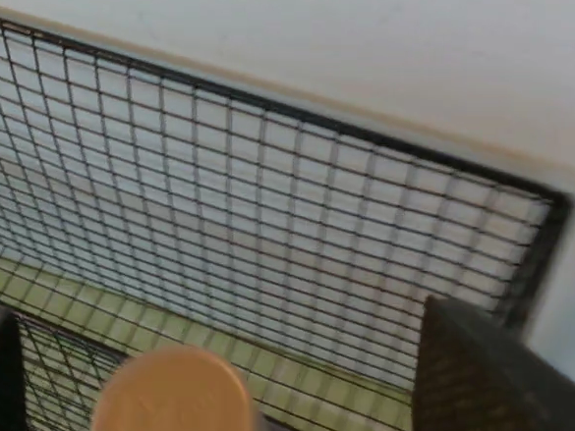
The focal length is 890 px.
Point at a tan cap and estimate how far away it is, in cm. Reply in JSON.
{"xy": [174, 412], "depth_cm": 18.0}
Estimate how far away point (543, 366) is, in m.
0.10
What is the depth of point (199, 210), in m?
0.41
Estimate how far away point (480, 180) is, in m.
0.32
